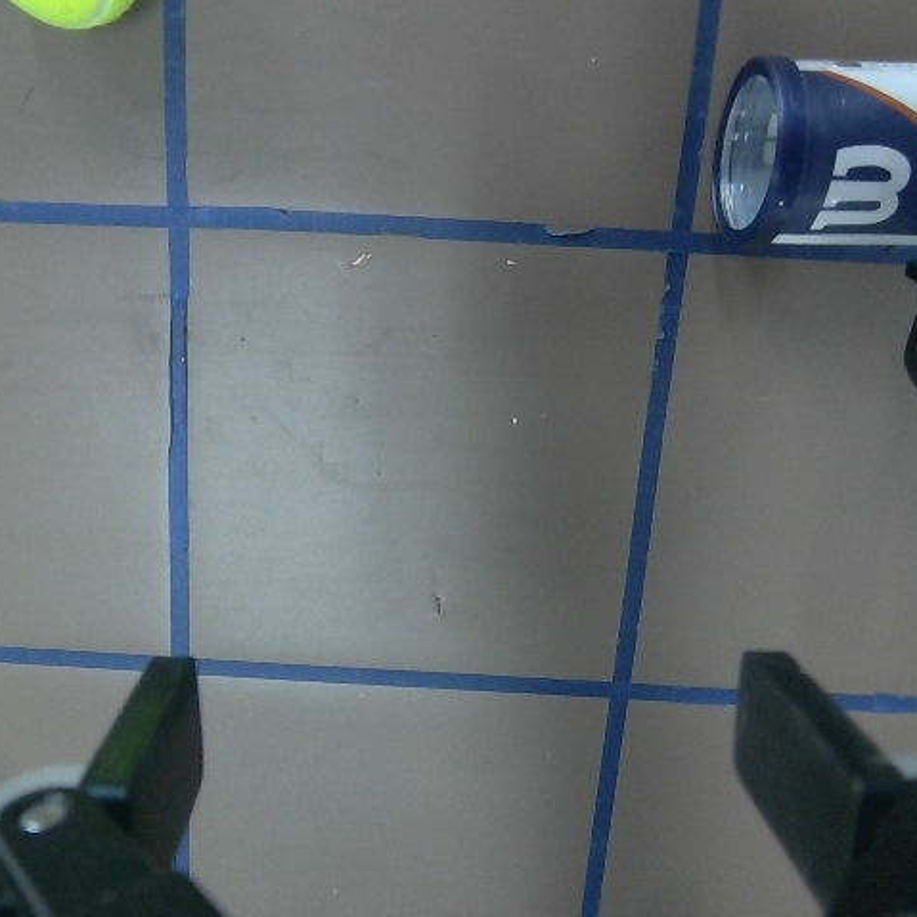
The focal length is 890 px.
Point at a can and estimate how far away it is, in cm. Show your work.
Location: (839, 152)
Edge pixels: (854, 243), (856, 61)
Span in the image = sqrt((856 - 854)^2 + (243 - 61)^2) = 182 px
Real span: about 6.9 cm
Distance = focal length * real span / span in the image = 890 * 6.9 / 182 = 33.7 cm
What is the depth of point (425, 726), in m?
0.497
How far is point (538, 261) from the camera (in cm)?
43.7
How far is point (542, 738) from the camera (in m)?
0.497
